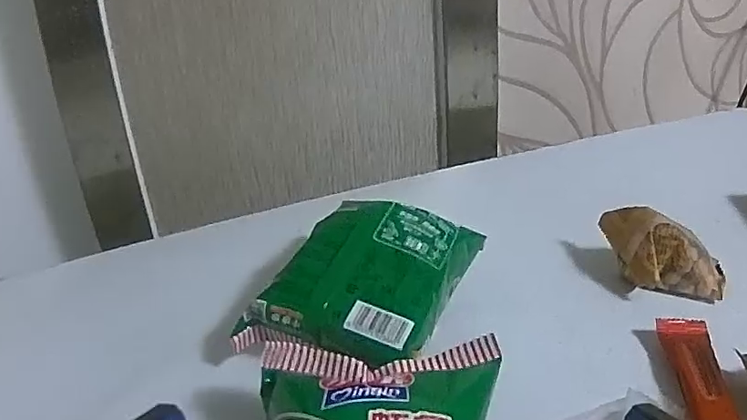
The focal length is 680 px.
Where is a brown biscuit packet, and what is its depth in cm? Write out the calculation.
Pixel: (660, 255)
Opposite edges: (654, 289), (669, 219)
Size in the image = sqrt((669 - 654)^2 + (289 - 219)^2) = 72 px
Physical size: about 4.3 cm
Distance from the camera = focal length * physical size / size in the image = 680 * 4.3 / 72 = 40.6 cm
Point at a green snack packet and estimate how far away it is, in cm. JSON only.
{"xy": [373, 280], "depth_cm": 34.7}
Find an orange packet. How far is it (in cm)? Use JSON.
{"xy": [686, 337], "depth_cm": 35.4}
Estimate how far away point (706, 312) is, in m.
0.387
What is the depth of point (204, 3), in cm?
49.3
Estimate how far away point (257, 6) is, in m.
0.509
